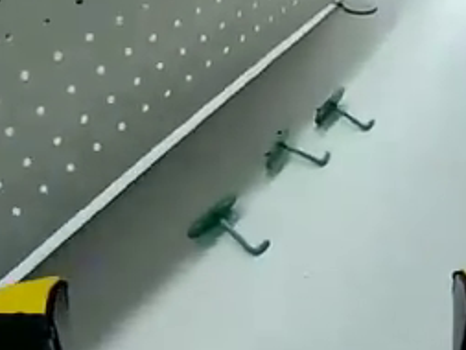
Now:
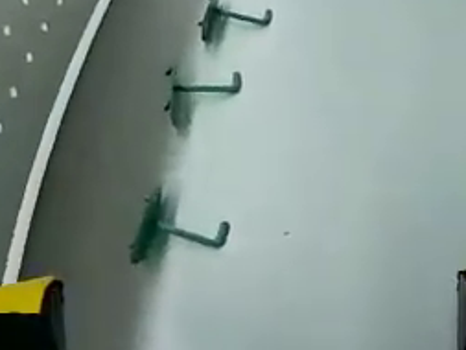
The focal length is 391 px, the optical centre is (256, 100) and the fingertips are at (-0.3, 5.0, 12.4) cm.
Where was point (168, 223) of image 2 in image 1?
[229, 223]
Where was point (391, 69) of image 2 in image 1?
[446, 191]
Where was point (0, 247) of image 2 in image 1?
[83, 199]
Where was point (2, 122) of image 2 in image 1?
[127, 124]
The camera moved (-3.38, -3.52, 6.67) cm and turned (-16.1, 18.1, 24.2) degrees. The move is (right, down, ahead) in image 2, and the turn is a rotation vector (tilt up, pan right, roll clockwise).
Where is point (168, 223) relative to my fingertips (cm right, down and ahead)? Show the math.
Same point in image 1: (229, 223)
Lens distortion: small
With the camera's turn undone = (229, 223) rotated by (16.1, -18.1, -24.2) degrees = (137, 141)
Shift in y = 141 − 223 = -82 px
Pixels from centre = 141 − 100 = 41 px
Depth = (focal length × move down − pixels from centre × move ahead) / shift = (391 × (-3.52) − 41 × 6.67) / (-82) = (-1376.32 − 273.47) / (-82) = -1649.79 / (-82) = 20.1 cm
Right of the camera ≈ -4.8 cm
Down from the camera ≈ 6.7 cm
From the fingertips = (right, down, depth) − fingertips = (-4.8, 6.7, 20.1) − (-0.3, 5.0, 12.4) = (-4.5, 1.7, 7.7) cm
Is that point where the fingertips would close? no
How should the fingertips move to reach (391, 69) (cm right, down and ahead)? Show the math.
Same point in image 1: (446, 191)
Lens distortion: too large to triangulate
Depth by eye ≈ 23.2 cm
Right of the camera ≈ 8.4 cm
Down from the camera ≈ -1.9 cm
From the fingertips = (right, down, depth) − fingertips = (8.4, -1.9, 23.2) − (-0.3, 5.0, 12.4) = (8.7, -6.9, 10.8) cm
Is that point where the fingertips would close? no
